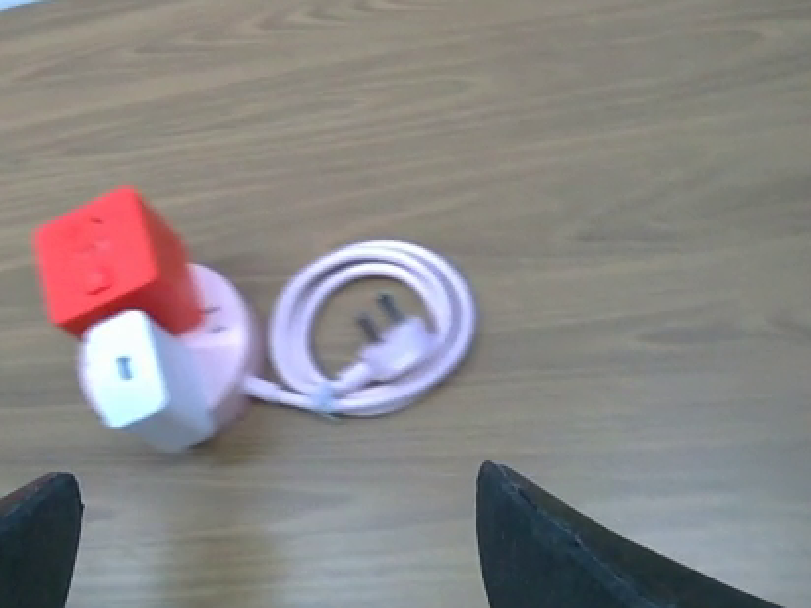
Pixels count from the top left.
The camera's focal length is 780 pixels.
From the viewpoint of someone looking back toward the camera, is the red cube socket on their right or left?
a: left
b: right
b
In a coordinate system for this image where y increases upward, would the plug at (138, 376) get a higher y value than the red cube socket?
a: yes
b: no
b
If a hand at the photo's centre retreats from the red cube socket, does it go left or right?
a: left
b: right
b
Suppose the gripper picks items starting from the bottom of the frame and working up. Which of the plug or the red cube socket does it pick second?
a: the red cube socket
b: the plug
a
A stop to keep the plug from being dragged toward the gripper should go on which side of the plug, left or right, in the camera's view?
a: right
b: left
a
